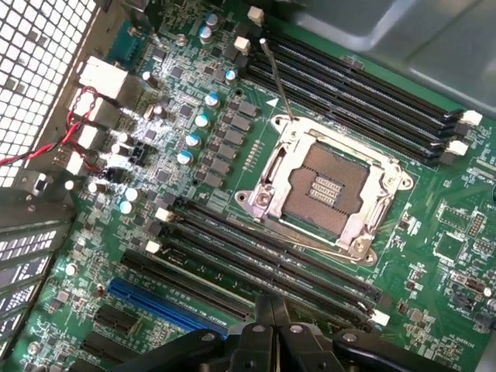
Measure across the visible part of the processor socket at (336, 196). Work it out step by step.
Actual size: about 8.4 cm
Opposite edges: (267, 163), (382, 219)
Size in the image = sqrt((382 - 267)^2 + (219 - 163)^2) = 128 px
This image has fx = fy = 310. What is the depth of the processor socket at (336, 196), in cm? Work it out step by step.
Distance from the camera = focal length * actual size / size in the image = 310 * 8.4 / 128 = 20.3 cm
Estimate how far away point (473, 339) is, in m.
0.203
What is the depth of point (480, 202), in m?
0.203
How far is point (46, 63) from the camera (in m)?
0.153
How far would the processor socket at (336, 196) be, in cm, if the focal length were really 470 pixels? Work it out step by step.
Distance from the camera = focal length * actual size / size in the image = 470 * 8.4 / 128 = 30.8 cm
